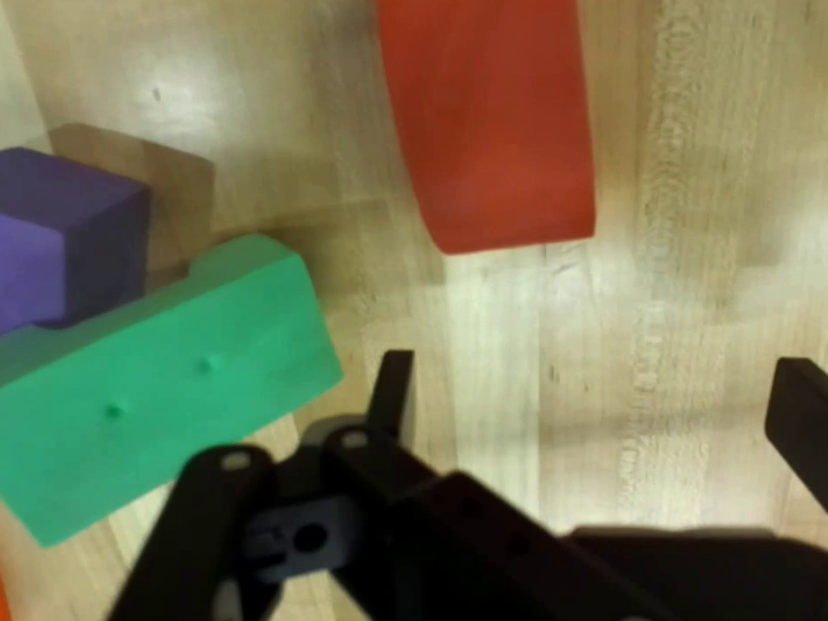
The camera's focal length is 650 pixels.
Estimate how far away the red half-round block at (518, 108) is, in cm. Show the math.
Physical size ≈ 3.7 cm
Opposite edges: (396, 123), (587, 101)
Size in pixels = √((587 - 396)² + (123 - 101)²) = 192 px
Depth = focal length × physical size / size in pixels = 650 × 3.7 / 192 = 12.5 cm
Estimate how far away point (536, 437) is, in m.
0.205
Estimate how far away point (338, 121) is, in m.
0.167
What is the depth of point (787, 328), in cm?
18.1
